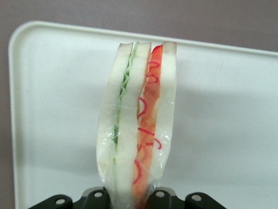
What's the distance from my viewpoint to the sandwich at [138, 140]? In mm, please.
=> 131 mm, roughly.
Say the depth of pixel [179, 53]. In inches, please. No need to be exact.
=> About 9 in from the camera.
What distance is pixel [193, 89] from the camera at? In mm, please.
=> Close to 246 mm.
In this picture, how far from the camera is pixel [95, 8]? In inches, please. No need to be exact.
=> Maybe 9 in.
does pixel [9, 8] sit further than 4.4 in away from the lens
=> Yes.
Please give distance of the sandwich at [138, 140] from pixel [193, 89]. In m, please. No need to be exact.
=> Around 0.14 m.
